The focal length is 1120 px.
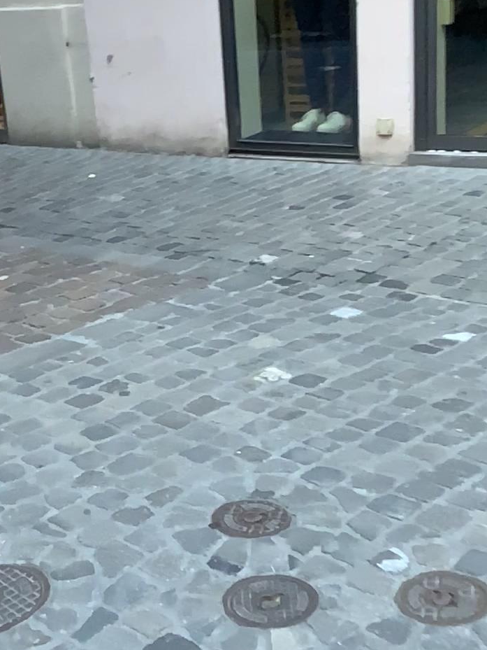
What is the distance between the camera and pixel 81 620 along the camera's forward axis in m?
2.10

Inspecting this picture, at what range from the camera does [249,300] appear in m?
3.88

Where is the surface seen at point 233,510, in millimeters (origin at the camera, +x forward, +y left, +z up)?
(2460, 23, -407)

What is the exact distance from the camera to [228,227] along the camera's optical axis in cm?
489

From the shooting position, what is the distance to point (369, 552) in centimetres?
227

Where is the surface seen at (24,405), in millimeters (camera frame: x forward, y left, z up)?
(3082, 612, -223)

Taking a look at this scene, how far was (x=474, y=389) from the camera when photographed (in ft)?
9.94

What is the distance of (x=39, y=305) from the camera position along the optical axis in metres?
3.92

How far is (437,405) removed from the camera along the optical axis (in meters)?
2.94

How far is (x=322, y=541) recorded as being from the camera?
2314mm

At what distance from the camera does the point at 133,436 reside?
285cm
